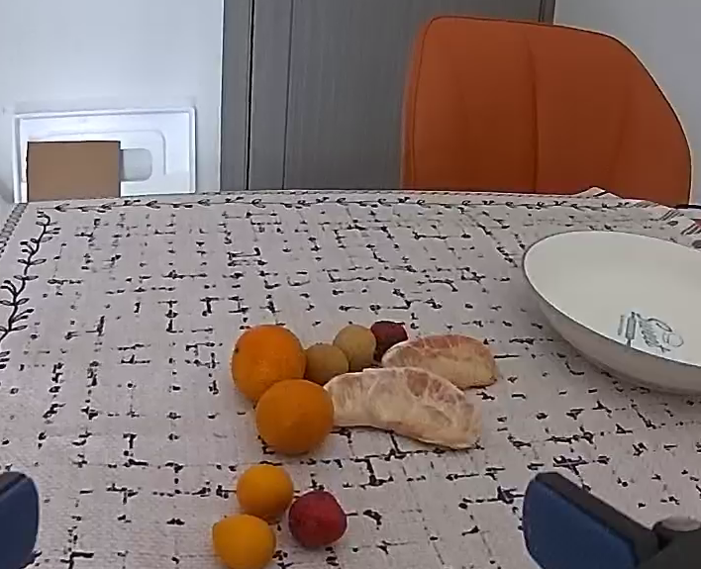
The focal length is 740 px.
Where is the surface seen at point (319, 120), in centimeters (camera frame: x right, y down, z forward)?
(-7.8, -43.0, 189.7)

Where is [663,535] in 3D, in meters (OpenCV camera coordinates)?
(0.045, 0.035, 0.094)

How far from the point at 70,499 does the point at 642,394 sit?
13.11 inches

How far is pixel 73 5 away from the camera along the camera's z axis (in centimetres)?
163.7

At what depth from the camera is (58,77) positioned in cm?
170.4

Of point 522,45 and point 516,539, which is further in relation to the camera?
point 522,45

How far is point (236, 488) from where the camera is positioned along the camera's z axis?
0.330 m

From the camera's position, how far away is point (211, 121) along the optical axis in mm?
1851

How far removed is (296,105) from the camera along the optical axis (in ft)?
6.131

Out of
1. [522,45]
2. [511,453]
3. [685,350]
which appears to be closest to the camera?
[511,453]

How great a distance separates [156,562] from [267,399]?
3.95 inches

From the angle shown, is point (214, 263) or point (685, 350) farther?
point (214, 263)

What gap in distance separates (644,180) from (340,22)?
1036mm

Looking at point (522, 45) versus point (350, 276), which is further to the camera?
point (522, 45)

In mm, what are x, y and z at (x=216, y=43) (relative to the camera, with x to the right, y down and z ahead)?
(-329, -609, 1764)

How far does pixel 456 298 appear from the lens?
51.4 cm

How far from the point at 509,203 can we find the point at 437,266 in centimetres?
18.9

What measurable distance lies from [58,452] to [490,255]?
380mm

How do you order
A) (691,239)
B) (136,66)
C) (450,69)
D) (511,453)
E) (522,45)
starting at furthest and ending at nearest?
(136,66), (522,45), (450,69), (691,239), (511,453)

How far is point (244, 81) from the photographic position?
181.4cm

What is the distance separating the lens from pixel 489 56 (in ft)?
3.212

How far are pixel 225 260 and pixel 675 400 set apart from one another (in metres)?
0.332

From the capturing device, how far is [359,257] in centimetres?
56.3
